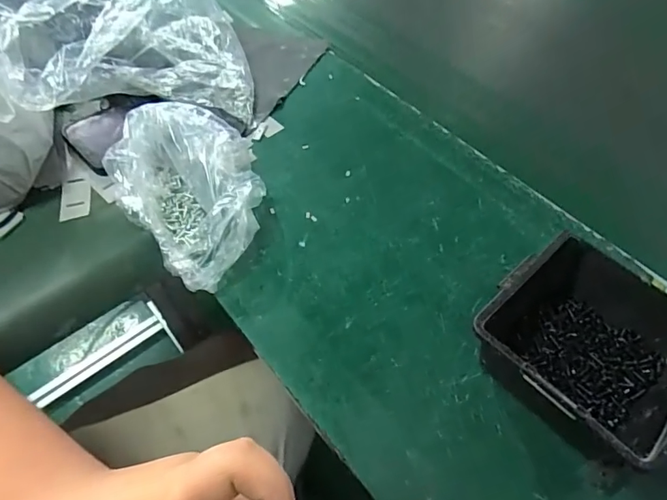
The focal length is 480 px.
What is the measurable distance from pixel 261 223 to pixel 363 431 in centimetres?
19.4

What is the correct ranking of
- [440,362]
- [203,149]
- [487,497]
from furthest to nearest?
[203,149], [440,362], [487,497]

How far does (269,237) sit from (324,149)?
11.8 centimetres

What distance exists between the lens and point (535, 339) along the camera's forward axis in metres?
0.344

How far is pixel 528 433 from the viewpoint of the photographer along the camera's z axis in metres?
0.316

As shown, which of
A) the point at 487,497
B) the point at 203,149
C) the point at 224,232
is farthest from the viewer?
the point at 203,149

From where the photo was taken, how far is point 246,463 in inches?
7.75

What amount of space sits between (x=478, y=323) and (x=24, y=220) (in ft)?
1.251

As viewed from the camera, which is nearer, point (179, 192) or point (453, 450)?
point (453, 450)

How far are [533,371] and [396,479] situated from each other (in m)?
0.110

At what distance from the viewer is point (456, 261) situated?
39.9 centimetres

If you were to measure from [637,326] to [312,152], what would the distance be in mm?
311

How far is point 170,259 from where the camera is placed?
384 millimetres

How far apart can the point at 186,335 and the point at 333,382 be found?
0.912 ft

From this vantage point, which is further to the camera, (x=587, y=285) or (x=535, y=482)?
(x=587, y=285)

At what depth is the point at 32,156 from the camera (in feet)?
1.334

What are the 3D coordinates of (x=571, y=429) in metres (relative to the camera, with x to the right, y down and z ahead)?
(0.155, 0.117, 0.311)

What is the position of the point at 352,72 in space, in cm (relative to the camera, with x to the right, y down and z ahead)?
(2.1, -20.3, 54.5)

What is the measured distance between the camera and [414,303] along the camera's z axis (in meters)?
0.373

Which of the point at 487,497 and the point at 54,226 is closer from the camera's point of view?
the point at 487,497

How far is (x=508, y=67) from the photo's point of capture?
47.11 inches

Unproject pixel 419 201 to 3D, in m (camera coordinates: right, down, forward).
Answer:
(0.078, -0.044, 0.434)

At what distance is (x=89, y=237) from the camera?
1.342ft
